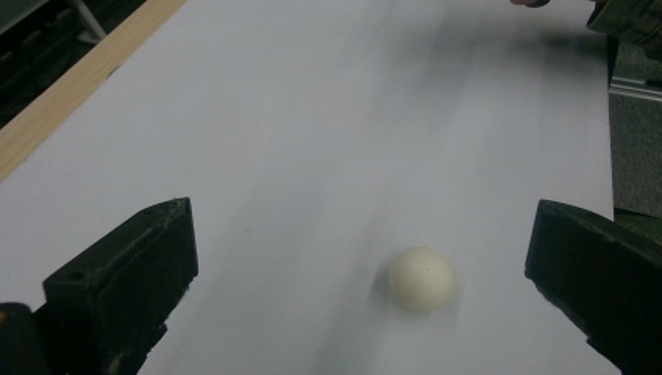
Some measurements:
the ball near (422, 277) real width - 3.8 centimetres.
